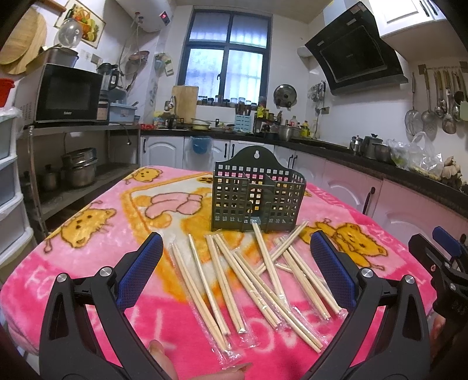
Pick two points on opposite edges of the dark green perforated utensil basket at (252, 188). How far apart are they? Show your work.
Real span ≈ 17.8 cm
Edge pixels: (212, 187), (305, 189)
Span in pixels = √((305 − 212)² + (189 − 187)²) = 93 px
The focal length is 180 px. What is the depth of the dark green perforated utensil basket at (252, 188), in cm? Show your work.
Distance from the camera = focal length × real span / span in pixels = 180 × 17.8 / 93 = 34.5 cm
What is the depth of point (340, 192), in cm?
69.3
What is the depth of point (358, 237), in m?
0.341
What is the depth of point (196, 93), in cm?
192.1
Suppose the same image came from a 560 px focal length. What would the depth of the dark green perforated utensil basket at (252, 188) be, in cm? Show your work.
Distance from the camera = focal length × real span / span in pixels = 560 × 17.8 / 93 = 107.2 cm
